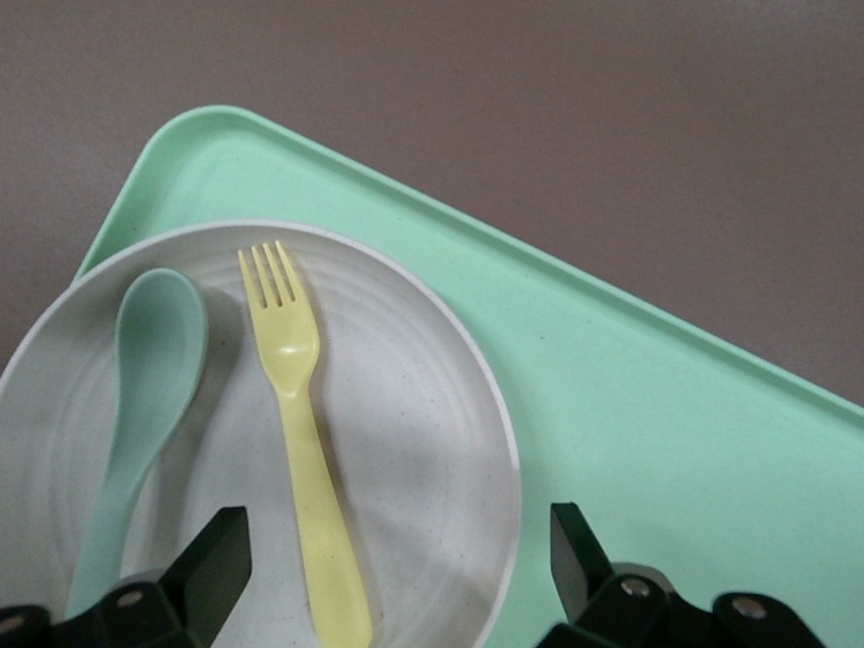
[request] To look directly at the tray seen at (712,466), should a person facing the camera head-on turn right or left?
[reply] left
[request] Which side should I shove the tray seen at (712,466) from, left or right, so it slides out of the frame across the closer side edge?
[reply] left
